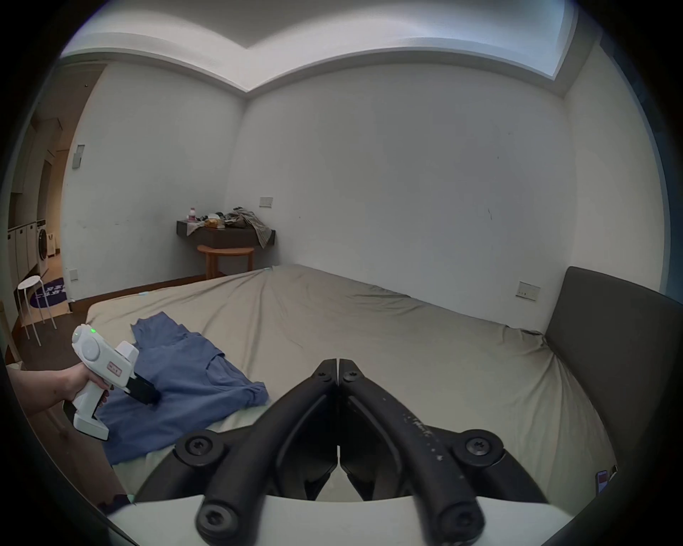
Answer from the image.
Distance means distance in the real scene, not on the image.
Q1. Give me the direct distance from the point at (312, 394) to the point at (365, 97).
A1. Roughly 1.83 m.

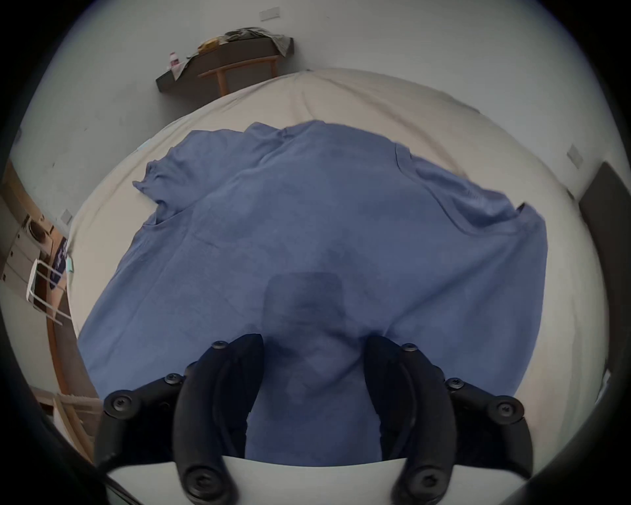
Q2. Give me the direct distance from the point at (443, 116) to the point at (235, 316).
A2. Roughly 0.62 m.

